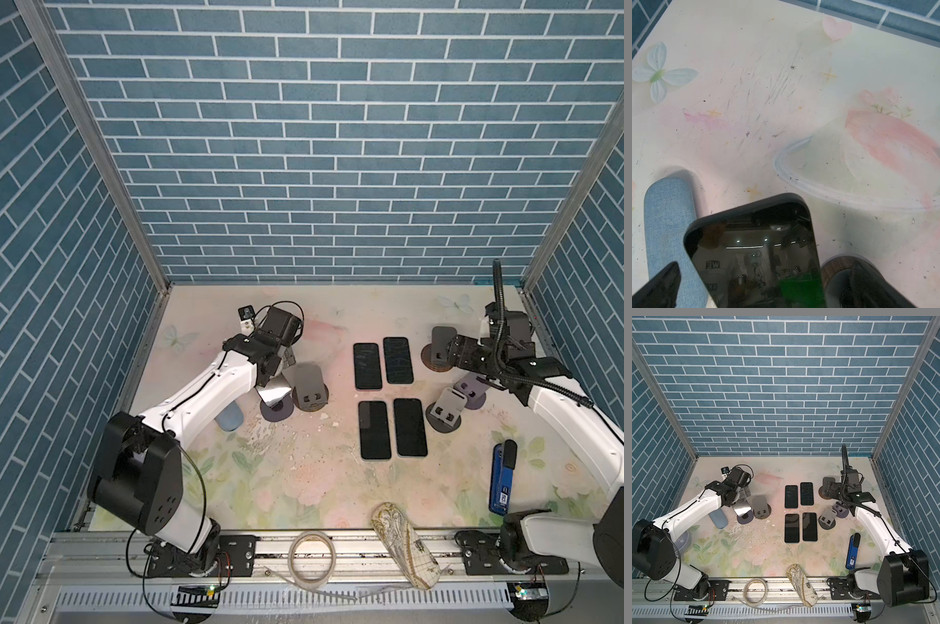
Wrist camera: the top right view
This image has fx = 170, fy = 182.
### For the fingertips, which is closer: the blue fabric case at (668, 213) or the phone at (753, 240)? Answer in a sentence.
The closer one is the phone.

